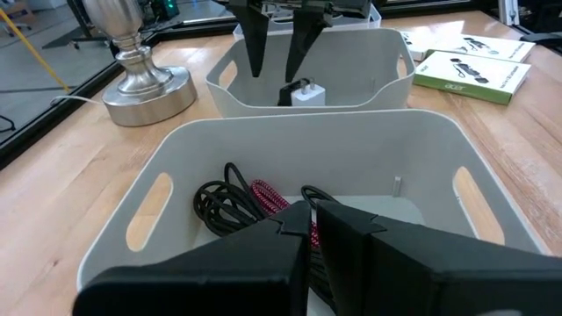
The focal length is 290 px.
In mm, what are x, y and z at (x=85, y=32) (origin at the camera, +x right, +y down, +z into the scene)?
(-2270, -1468, 3228)

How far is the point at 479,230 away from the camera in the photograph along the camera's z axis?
204 millimetres

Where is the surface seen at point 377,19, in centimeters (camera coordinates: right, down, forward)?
(12.6, -19.0, 38.0)

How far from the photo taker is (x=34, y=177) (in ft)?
1.025

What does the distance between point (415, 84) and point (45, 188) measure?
451 millimetres

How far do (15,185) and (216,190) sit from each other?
25.4 cm

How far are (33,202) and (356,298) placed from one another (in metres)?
0.339

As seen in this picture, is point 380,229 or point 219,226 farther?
point 219,226

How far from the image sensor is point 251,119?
0.203 m

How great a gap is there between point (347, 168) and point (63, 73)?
11.049 ft

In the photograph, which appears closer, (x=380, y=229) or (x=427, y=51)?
(x=380, y=229)

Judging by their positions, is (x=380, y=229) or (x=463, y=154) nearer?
(x=380, y=229)

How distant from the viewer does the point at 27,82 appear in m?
2.579

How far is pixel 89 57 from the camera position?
2.989 meters

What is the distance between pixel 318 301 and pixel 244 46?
294 millimetres

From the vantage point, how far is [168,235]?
18.7 centimetres

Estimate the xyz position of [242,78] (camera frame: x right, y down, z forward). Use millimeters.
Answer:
(-51, -103, 357)

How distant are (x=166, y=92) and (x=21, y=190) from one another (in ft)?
0.619

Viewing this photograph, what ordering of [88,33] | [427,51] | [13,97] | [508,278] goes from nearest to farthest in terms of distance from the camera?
[508,278], [427,51], [13,97], [88,33]

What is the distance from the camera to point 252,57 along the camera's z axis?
32.8 cm

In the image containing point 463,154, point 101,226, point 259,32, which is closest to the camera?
point 463,154

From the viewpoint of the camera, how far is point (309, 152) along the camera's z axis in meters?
0.215

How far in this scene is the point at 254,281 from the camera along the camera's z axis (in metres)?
0.036
